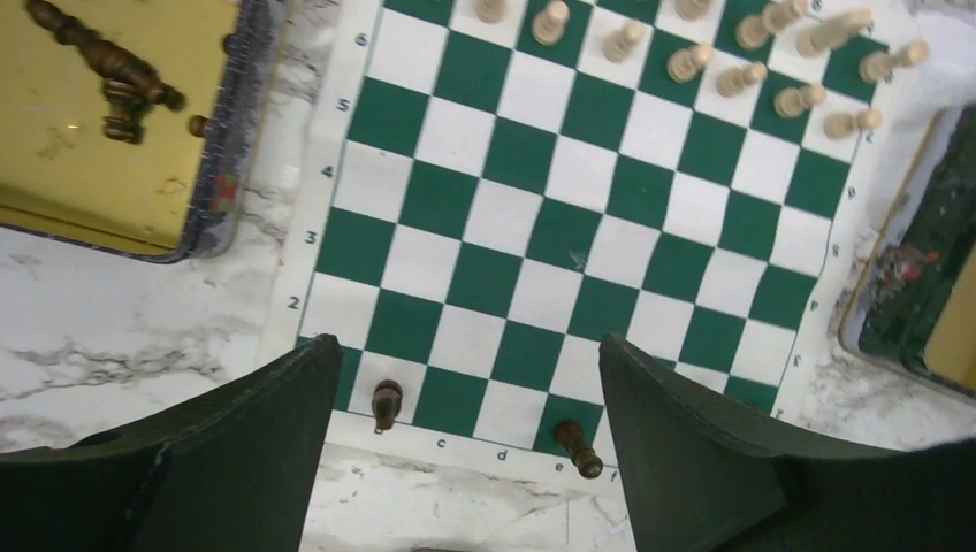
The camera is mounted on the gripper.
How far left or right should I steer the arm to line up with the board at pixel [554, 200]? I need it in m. right: 0.043 m
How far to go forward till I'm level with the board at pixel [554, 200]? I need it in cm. 13.7 cm
